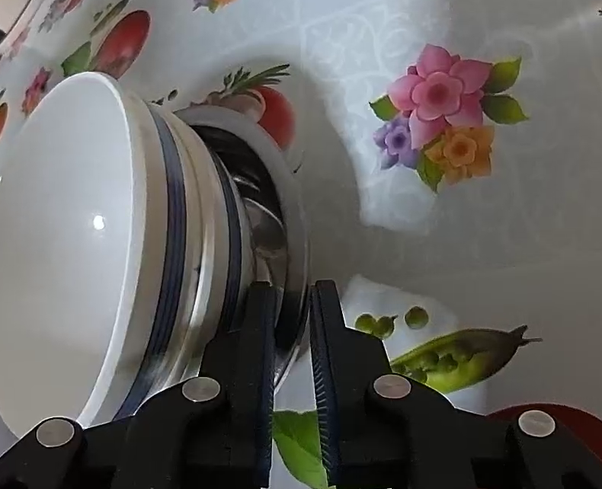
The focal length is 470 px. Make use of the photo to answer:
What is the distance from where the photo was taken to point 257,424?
0.254 feet

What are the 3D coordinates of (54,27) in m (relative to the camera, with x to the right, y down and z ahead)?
(-0.263, -0.223, 0.408)

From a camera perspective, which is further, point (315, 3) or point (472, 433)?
point (315, 3)

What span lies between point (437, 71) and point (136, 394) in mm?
146

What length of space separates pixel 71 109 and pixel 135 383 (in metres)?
0.091

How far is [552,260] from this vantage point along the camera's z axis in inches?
5.01

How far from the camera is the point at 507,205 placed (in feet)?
0.454

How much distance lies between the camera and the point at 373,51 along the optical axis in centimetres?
17.9

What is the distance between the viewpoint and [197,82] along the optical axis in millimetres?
238

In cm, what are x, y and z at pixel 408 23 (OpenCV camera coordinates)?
(4.5, -8.8, 17.2)

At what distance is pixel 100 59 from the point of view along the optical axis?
31.6 cm

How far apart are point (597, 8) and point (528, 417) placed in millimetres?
143

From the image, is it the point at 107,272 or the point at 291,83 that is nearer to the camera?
the point at 107,272

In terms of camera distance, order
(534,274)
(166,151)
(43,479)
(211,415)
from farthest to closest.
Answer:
(534,274)
(166,151)
(211,415)
(43,479)

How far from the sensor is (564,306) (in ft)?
0.401

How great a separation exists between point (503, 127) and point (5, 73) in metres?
0.565

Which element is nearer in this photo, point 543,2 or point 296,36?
point 543,2

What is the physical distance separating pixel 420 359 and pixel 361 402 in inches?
2.71

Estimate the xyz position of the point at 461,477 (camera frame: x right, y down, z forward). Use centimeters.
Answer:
(2.3, 3.5, 6.0)

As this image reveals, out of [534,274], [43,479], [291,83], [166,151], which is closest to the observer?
[43,479]

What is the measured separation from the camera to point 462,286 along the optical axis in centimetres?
14.1

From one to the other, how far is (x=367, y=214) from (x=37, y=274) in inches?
4.77

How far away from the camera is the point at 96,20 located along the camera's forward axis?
1.128 ft
